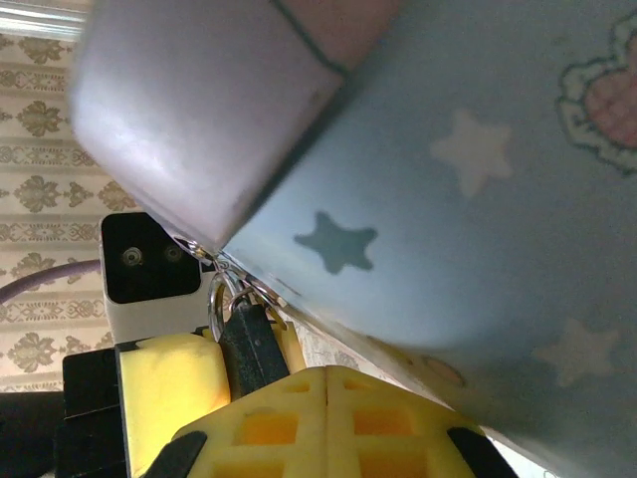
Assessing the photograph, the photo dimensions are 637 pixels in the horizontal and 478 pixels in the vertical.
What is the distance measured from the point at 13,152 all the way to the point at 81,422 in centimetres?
75.9

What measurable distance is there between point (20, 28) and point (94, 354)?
2.736ft

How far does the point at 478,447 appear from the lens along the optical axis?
58mm

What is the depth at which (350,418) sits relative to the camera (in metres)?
0.07

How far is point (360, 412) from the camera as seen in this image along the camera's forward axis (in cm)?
7.0

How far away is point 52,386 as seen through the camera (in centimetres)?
67.8

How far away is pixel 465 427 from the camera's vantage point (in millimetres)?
63

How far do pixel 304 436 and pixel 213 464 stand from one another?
0.01 meters

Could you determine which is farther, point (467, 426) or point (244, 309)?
point (244, 309)

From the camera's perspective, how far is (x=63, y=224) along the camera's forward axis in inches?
27.90

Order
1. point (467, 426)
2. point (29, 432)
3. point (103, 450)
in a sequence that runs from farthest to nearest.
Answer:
point (29, 432) → point (103, 450) → point (467, 426)

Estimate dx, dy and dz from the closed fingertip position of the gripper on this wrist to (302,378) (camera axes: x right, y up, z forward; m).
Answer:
(-0.005, 0.006, -0.011)

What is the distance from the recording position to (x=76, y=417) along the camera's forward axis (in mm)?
145

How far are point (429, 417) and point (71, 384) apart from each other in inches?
5.66

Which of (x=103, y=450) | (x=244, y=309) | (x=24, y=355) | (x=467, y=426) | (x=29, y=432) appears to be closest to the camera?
(x=467, y=426)

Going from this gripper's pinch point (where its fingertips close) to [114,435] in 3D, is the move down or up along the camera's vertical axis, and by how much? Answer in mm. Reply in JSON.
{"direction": "down", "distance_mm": 40}

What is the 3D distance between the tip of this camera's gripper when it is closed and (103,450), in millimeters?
107

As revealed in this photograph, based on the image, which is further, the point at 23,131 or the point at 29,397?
the point at 23,131

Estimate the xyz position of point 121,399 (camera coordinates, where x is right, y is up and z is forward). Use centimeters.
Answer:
(-5.7, -4.6, 11.1)

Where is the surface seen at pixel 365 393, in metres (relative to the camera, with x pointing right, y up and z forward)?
(0.009, -0.030, 0.075)

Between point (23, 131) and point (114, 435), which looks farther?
point (23, 131)

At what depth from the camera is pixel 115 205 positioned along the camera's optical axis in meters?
0.74

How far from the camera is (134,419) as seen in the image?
0.342ft

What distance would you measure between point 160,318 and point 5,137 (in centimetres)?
75.2

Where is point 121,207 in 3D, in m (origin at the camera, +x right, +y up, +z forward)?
(-0.382, 0.059, 0.739)

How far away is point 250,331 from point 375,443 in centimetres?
4.6

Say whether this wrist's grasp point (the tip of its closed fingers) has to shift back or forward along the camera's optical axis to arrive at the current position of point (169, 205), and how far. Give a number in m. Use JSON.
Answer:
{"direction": "back", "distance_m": 0.042}
